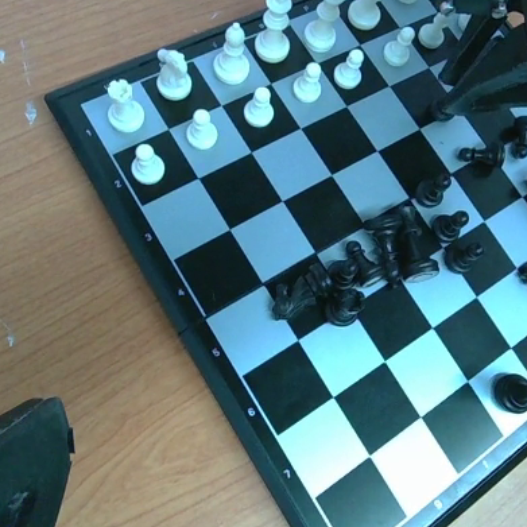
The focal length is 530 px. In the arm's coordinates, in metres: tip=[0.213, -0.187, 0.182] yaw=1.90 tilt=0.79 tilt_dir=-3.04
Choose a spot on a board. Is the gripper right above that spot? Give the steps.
Board: pixel (371, 426)
Going straight down, the gripper lands at: (237, 424)
Error right in the image ~ 0.063 m
Error up in the image ~ -0.001 m
Image right, in the arm's axes = (cos(yaw), sin(yaw)) = (cos(1.90), sin(1.90)) = (-0.323, 0.946)
Image up, in the arm's axes = (-sin(yaw), cos(yaw)) = (-0.946, -0.323)
Move = error right * image right + error up * image up = 0.063 * (-0.323, 0.946) + (-0.001) * (-0.946, -0.323) = (-0.019, 0.060) m
Goal = tip + move = (0.213, -0.187) + (-0.019, 0.060) = (0.194, -0.127) m
Length of the move = sqrt((-0.019)**2 + 0.060**2) = 0.063 m
Lined up (within 0.02 m)? 0.063 >= 0.02, so no
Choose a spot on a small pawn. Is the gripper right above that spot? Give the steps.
Small pawn: pixel (256, 109)
Going straight down, the gripper lands at: (237, 424)
Error right in the image ~ 0.001 m
Error up in the image ~ 0.156 m
Image right, in the arm's axes = (cos(yaw), sin(yaw)) = (cos(1.90), sin(1.90)) = (-0.323, 0.946)
Image up, in the arm's axes = (-sin(yaw), cos(yaw)) = (-0.946, -0.323)
Move = error right * image right + error up * image up = 0.001 * (-0.323, 0.946) + 0.156 * (-0.946, -0.323) = (-0.148, -0.049) m
Goal = tip + move = (0.213, -0.187) + (-0.148, -0.049) = (0.065, -0.236) m
Length of the move = sqrt((-0.148)**2 + (-0.049)**2) = 0.156 m
Lined up (within 0.02 m)? 0.156 >= 0.02, so no
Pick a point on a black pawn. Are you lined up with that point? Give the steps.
Black pawn: pixel (430, 190)
Going straight down, the gripper lands at: (237, 424)
Error right in the image ~ 0.098 m
Error up in the image ~ 0.120 m
Image right, in the arm's axes = (cos(yaw), sin(yaw)) = (cos(1.90), sin(1.90)) = (-0.323, 0.946)
Image up, in the arm's axes = (-sin(yaw), cos(yaw)) = (-0.946, -0.323)
Move = error right * image right + error up * image up = 0.098 * (-0.323, 0.946) + 0.120 * (-0.946, -0.323) = (-0.145, 0.054) m
Goal = tip + move = (0.213, -0.187) + (-0.145, 0.054) = (0.068, -0.133) m
Length of the move = sqrt((-0.145)**2 + 0.054**2) = 0.155 m
Lined up (within 0.02 m)? 0.155 >= 0.02, so no
